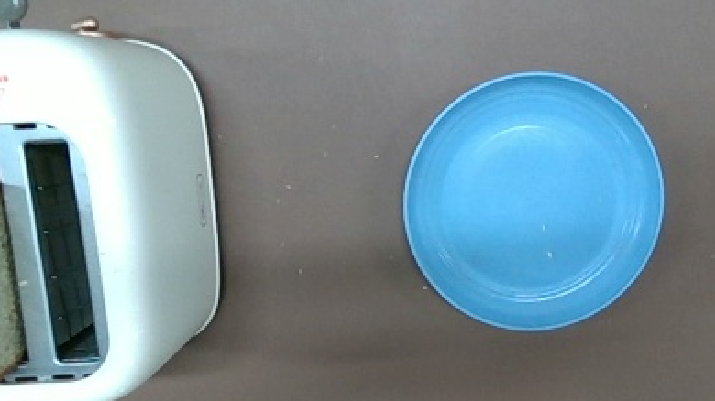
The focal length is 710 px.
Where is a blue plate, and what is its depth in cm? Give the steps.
Pixel: (536, 180)
Endpoints: (404, 202), (662, 202)
Size in pixels = 662 − 404 = 258 px
Actual size ≈ 19.8 cm
Distance = focal length × actual size / size in pixels = 710 × 19.8 / 258 = 54.5 cm
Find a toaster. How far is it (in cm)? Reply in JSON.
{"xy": [87, 123], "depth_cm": 38.9}
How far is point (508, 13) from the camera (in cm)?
53.5
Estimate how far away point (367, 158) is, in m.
0.554
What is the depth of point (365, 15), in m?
0.533
